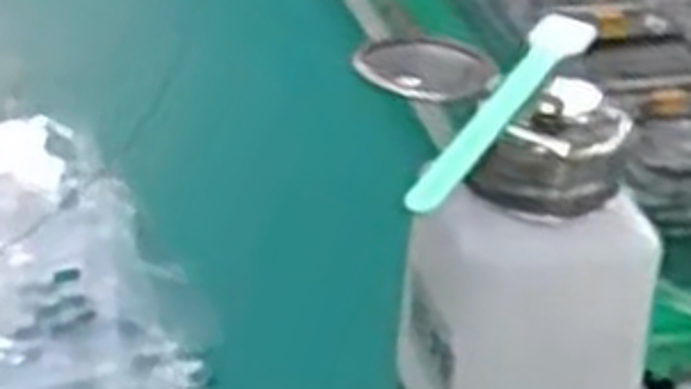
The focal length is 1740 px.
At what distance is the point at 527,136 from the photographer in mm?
420

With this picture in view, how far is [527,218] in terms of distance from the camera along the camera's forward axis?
0.43 m

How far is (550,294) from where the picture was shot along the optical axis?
439 mm

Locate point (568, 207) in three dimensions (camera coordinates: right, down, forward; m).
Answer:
(0.054, 0.003, 0.424)

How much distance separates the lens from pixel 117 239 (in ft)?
1.78

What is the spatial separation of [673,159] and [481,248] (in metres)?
0.14

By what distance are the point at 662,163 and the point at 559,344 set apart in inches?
4.68

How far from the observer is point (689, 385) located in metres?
0.50

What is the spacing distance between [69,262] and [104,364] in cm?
4.5

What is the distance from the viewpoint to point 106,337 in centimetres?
51.0

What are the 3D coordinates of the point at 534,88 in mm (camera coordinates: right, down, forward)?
(47, -26, 435)

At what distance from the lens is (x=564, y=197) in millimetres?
423

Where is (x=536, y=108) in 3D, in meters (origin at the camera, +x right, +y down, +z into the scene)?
(0.046, -0.021, 0.426)

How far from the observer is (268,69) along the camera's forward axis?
722 mm

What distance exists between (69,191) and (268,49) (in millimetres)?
183

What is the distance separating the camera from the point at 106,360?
501mm
